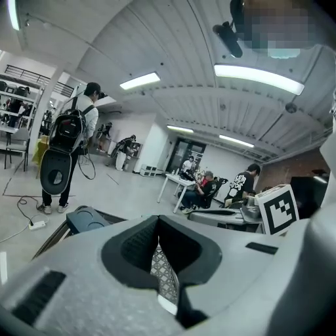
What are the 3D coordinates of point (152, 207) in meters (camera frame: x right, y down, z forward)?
(-0.340, 0.908, 2.150)

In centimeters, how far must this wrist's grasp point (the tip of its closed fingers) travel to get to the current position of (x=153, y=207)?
224.9

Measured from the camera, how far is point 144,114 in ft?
14.090

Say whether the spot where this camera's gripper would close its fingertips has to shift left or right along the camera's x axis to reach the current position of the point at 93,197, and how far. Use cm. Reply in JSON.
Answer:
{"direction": "left", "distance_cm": 138.4}

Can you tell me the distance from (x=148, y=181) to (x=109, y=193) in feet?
6.541

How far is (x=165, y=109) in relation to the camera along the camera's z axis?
142.53 inches

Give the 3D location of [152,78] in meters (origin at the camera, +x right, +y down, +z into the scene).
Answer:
(-0.254, -1.738, 1.520)

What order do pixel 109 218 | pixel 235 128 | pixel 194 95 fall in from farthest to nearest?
1. pixel 235 128
2. pixel 194 95
3. pixel 109 218

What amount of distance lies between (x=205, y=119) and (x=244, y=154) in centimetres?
267.8

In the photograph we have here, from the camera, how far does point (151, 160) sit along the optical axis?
476.7 cm

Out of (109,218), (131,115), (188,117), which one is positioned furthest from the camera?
(131,115)

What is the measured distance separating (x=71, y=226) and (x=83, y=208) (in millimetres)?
118

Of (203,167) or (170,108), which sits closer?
(170,108)

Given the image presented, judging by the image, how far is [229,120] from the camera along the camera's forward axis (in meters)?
2.770

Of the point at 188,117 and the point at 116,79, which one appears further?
the point at 188,117

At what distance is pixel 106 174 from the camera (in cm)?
281.2

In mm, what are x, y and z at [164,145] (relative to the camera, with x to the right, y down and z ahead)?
(-213, -1189, 5127)

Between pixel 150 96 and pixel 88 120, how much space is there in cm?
247.9

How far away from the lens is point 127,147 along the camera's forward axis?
372.7 cm

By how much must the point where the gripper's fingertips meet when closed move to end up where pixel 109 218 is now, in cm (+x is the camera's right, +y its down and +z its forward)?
(-36.5, 27.1, 41.9)

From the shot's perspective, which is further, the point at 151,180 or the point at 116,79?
the point at 151,180

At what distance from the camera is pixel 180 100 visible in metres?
2.672

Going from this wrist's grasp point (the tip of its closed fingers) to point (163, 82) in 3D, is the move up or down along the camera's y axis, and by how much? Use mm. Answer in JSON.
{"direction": "up", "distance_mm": 2251}

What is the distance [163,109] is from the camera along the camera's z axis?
353.2 centimetres

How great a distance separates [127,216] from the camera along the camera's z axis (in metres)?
1.504

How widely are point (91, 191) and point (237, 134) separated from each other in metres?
4.807

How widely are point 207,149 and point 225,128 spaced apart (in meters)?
1.762
